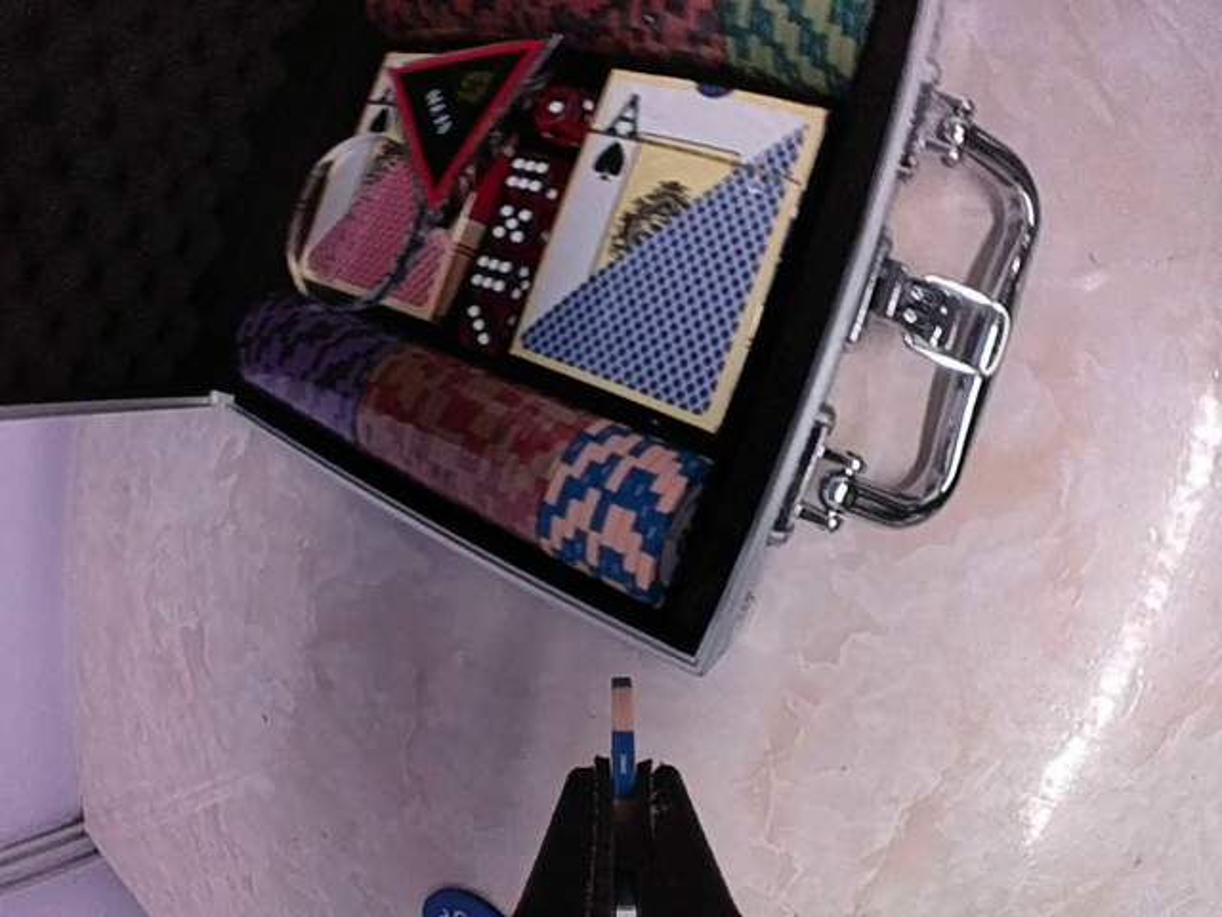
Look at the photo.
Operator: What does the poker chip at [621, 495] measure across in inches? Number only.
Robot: 1.4
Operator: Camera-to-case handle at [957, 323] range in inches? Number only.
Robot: 6.1
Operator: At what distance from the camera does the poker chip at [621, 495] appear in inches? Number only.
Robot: 6.1
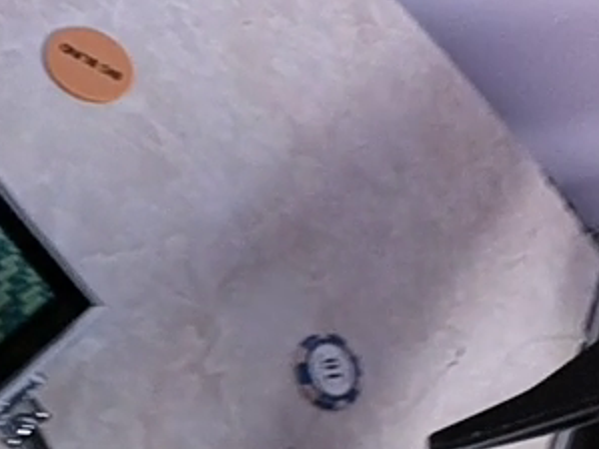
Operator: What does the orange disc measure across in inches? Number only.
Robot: 1.9
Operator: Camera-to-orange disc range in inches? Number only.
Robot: 13.8
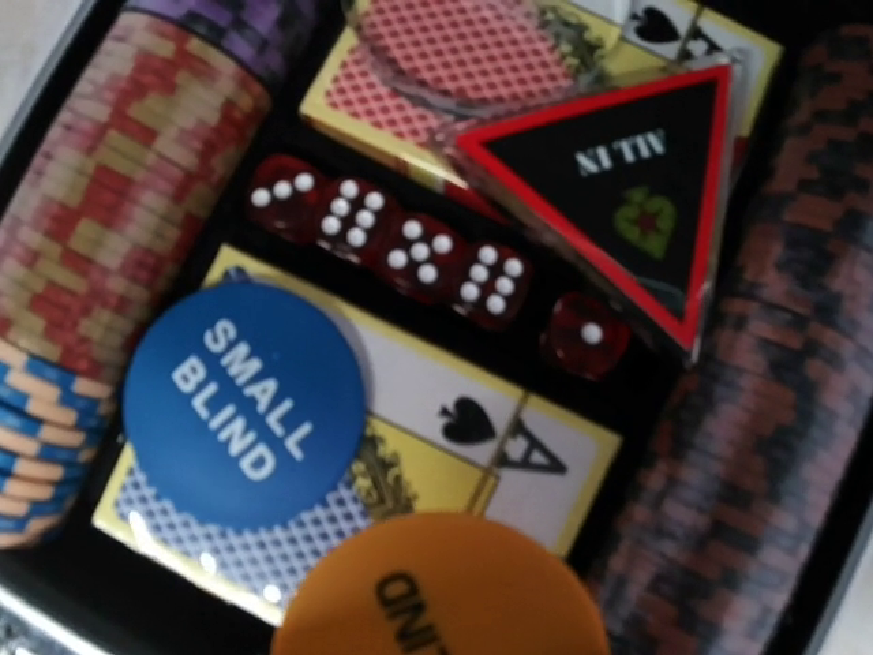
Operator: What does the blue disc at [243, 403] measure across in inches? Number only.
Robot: 1.9
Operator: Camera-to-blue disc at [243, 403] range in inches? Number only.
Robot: 5.2
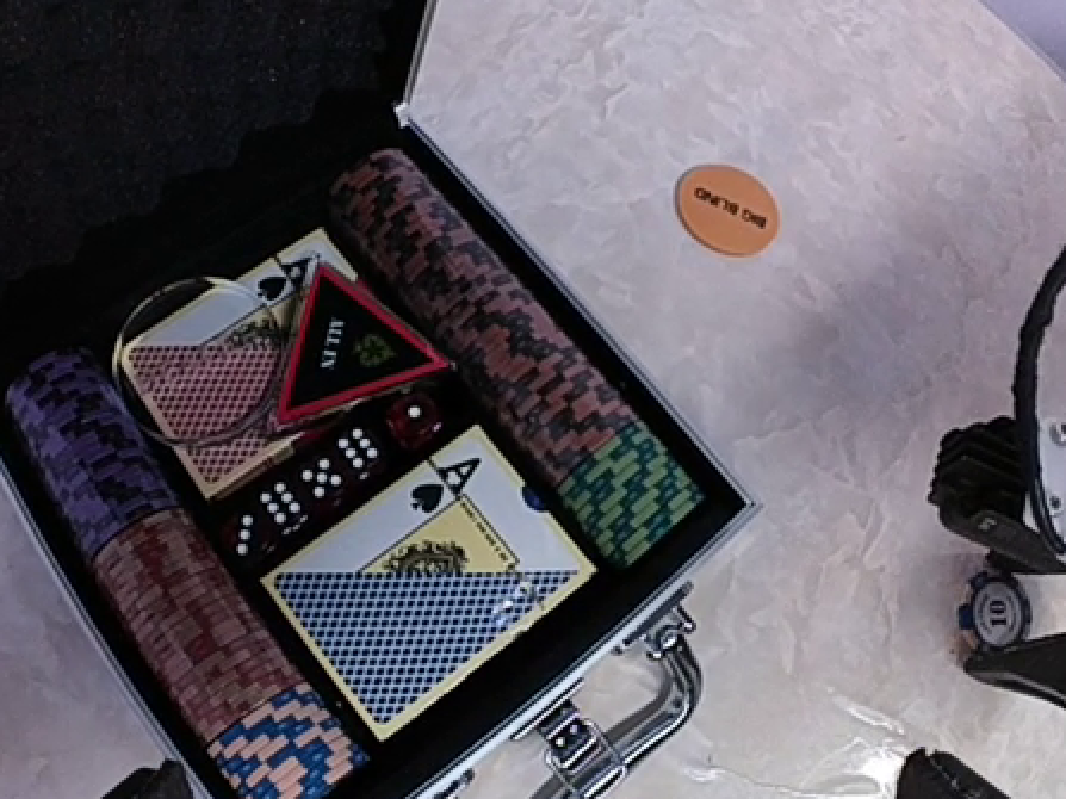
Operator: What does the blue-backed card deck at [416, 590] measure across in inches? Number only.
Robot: 3.5
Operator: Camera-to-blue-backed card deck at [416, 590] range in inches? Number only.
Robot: 10.3
